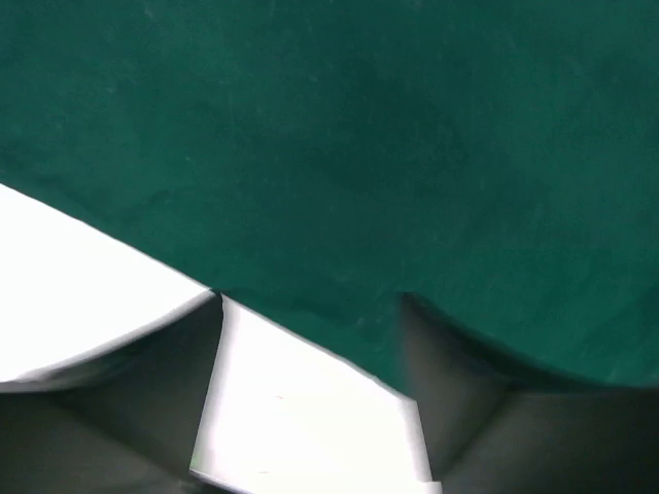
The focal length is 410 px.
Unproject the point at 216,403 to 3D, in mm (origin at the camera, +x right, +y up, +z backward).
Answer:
(-91, -125, -331)

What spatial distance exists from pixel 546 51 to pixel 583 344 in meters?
0.161

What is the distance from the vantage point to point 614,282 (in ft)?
0.721

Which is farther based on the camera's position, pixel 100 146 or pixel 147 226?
pixel 147 226

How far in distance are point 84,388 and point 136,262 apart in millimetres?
224

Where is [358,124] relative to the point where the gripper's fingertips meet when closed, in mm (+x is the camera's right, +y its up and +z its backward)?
(22, 84, -63)

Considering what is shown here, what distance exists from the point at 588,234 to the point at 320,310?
0.162 meters

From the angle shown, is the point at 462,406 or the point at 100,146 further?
the point at 100,146

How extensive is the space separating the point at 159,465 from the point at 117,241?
0.679 ft

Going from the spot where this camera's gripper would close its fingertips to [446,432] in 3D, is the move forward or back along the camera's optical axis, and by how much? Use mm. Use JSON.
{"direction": "back", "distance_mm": 64}

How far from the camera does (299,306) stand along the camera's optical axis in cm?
27.0

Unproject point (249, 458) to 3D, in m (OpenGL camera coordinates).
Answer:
(-0.070, -0.188, -0.365)

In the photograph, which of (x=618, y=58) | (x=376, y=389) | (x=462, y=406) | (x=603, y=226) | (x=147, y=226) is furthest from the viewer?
(x=376, y=389)

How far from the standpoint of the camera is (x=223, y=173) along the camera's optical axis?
0.233 meters

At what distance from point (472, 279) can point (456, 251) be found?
20mm

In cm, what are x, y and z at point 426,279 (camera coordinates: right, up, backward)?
(6.3, -1.7, -25.5)

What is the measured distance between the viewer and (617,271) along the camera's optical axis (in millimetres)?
217

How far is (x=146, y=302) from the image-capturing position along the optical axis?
28.3 centimetres

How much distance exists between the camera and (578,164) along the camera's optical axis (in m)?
0.207

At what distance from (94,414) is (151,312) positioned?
0.242 metres

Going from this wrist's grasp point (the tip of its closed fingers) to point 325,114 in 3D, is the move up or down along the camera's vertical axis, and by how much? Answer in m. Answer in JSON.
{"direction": "up", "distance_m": 0.089}

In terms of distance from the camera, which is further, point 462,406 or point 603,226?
point 603,226

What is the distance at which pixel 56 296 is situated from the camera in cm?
28.7

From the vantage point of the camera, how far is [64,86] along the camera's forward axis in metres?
0.216

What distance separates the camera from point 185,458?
0.103 m

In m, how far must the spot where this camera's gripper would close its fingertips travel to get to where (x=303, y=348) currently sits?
0.155

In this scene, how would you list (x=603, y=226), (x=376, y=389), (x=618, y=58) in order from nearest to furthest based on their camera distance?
(x=618, y=58), (x=603, y=226), (x=376, y=389)
